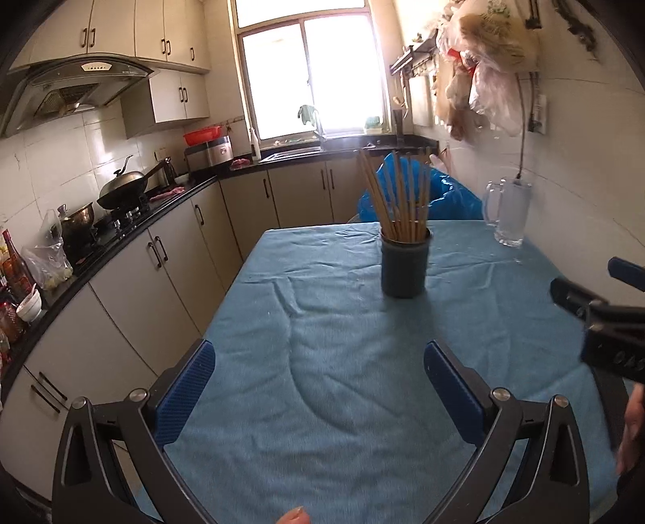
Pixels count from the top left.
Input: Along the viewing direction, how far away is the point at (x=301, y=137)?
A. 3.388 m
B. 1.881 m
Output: B
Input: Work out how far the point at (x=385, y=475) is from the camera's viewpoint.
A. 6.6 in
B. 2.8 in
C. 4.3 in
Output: A
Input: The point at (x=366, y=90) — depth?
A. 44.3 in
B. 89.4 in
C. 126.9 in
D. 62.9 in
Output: D
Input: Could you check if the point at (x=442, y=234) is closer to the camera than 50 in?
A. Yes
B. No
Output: A
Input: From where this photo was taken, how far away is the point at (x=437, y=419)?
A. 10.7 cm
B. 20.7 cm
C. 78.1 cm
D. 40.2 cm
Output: B
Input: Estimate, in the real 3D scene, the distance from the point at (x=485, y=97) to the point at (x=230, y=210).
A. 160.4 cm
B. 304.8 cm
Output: A
